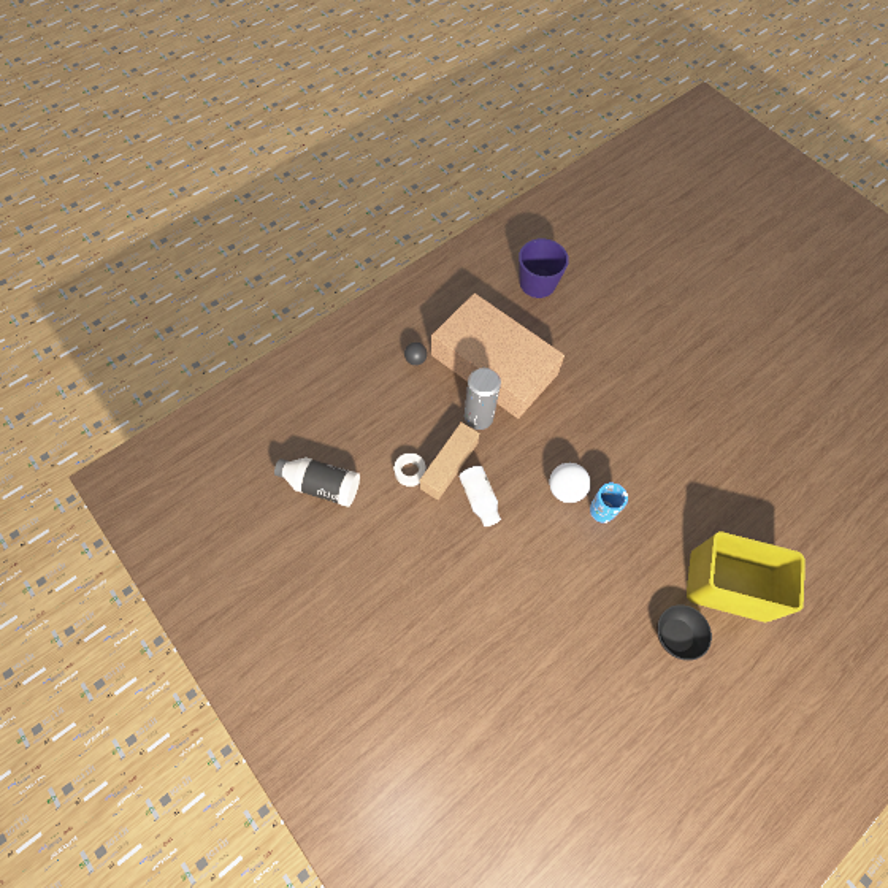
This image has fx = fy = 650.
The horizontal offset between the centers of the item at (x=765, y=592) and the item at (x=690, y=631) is 0.128 m.
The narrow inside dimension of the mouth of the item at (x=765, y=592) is 0.083 m.
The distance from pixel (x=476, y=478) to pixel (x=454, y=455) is 0.053 m.
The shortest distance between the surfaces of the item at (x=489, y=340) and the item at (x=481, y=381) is 0.017 m.
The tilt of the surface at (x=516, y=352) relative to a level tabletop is 0 degrees.
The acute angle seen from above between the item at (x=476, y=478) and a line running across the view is 69 degrees.
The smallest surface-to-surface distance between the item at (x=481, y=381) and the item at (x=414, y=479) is 0.108 m.
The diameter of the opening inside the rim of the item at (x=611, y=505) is 0.039 m.
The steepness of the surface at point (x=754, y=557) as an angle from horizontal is 88 degrees.
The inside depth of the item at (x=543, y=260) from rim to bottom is 0.070 m.
